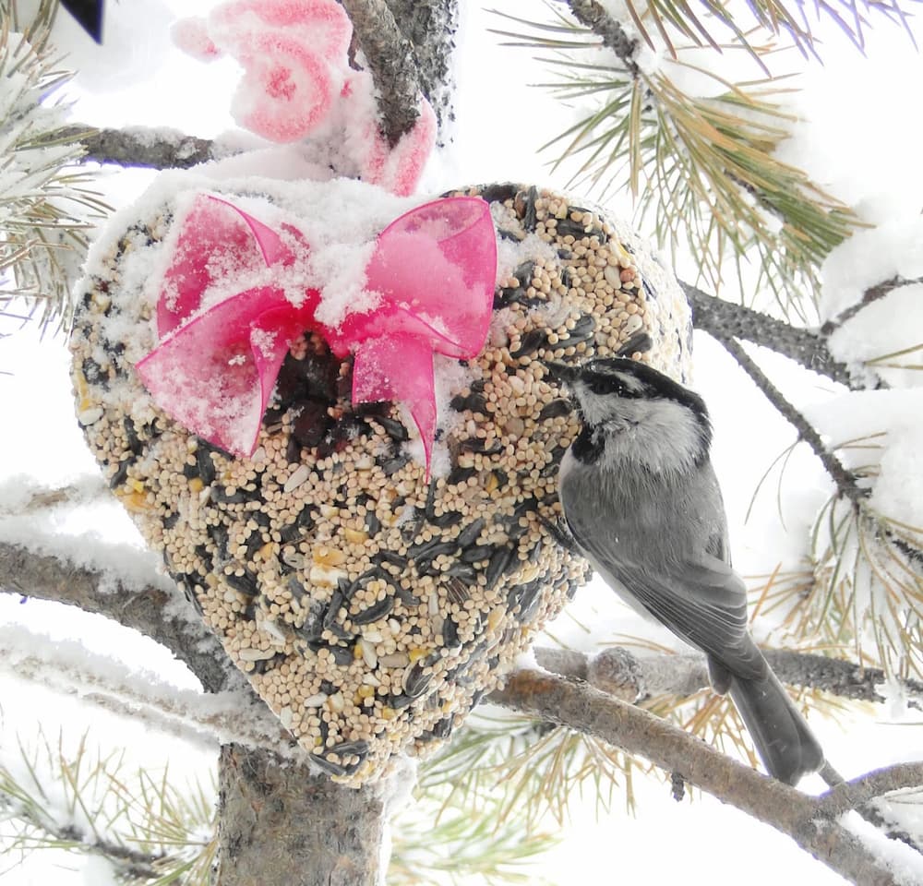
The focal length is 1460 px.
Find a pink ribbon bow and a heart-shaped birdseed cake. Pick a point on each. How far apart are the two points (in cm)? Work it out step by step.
Pink ribbon bow: pixel (266, 322), depth ≈ 36.7 cm
Heart-shaped birdseed cake: pixel (340, 454), depth ≈ 37.6 cm
Gap in the image plane ≈ 3.8 cm
Depth gap = 37.6 − 36.7 = 0.9 cm
Distance = √(gap in the image plane² + depth gap²) = √(3.8² + 0.9²) = 3.9 cm
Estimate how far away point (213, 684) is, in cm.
42.9
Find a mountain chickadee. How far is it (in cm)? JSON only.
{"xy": [670, 535], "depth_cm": 41.6}
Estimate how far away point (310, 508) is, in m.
0.379
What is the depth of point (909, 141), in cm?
49.5
